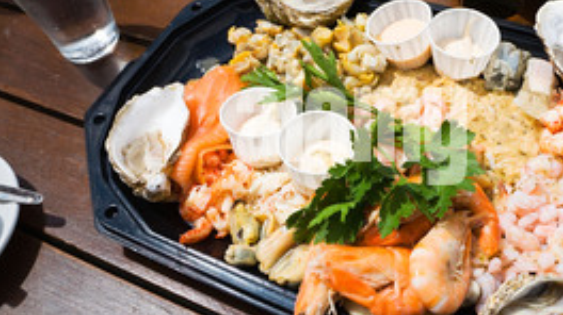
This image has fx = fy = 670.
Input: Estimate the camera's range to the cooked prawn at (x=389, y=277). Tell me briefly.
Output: The camera is 40.2 cm from the cooked prawn at (x=389, y=277).
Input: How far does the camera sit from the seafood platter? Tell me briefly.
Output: 42.7 cm.
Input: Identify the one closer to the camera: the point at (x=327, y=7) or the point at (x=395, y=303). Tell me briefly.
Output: The point at (x=395, y=303), by the look of it.
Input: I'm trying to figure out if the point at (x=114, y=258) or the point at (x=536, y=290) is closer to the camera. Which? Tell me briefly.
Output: The point at (x=536, y=290) is closest.
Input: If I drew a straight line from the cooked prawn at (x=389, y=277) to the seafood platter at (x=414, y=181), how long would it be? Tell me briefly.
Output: Around 6.4 cm, point to point.
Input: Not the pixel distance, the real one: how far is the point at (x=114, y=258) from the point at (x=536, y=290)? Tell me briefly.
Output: Around 28.5 cm.
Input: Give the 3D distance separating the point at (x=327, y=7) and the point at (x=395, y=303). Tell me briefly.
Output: About 26.9 cm apart.
